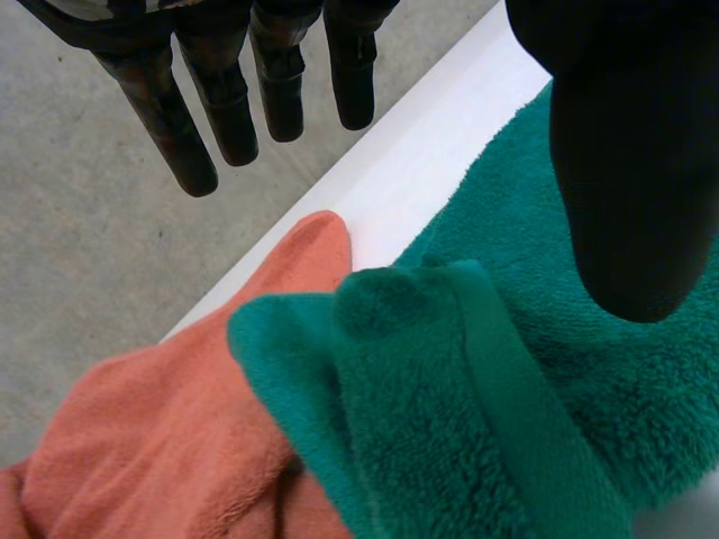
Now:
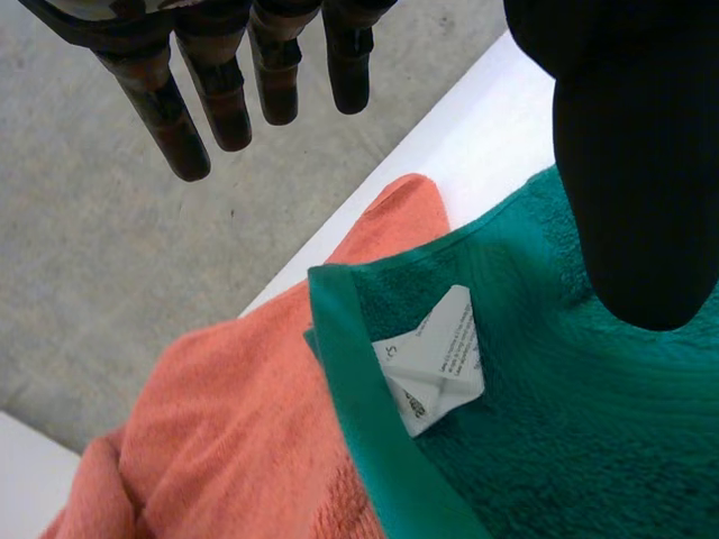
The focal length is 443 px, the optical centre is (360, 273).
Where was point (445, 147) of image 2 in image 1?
[364, 182]
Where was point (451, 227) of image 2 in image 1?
[353, 268]
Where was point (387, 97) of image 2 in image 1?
[317, 123]
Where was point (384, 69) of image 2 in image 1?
[316, 97]
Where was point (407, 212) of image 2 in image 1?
[316, 250]
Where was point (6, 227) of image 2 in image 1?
out of view
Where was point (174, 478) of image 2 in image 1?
[77, 510]
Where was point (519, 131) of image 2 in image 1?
[421, 178]
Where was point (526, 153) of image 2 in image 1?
[421, 201]
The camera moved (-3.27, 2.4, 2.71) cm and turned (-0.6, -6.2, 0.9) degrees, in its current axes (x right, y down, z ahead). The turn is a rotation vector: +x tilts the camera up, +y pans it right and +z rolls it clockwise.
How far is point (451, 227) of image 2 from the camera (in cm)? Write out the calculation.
Match in image 1: (353, 268)
Lens distortion: small
Corrected for the turn = (353, 268) rotated by (0.6, 6.2, -0.9) degrees = (401, 263)
Disparity in x = 401 − 451 = -50 px
Pixels from centre = 401 − 360 = 41 px
Depth = (focal length × move right − pixels from centre × move ahead) / disparity = (443 × (-3.27) − 41 × 2.71) / (-50) = (-1448.61 − 111.11) / (-50) = -1559.72 / (-50) = 31.2 cm
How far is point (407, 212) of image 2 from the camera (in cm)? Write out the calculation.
Match in image 1: (316, 250)
Lens distortion: small
Corrected for the turn = (316, 250) rotated by (0.6, 6.2, -0.9) degrees = (364, 246)
Disparity in x = 364 − 407 = -43 px
Pixels from centre = 364 − 360 = 4 px
Depth = (focal length × move right − pixels from centre × move ahead) / disparity = (443 × (-3.27) − 4 × 2.71) / (-43) = (-1448.61 − 10.84) / (-43) = -1459.45 / (-43) = 33.9 cm
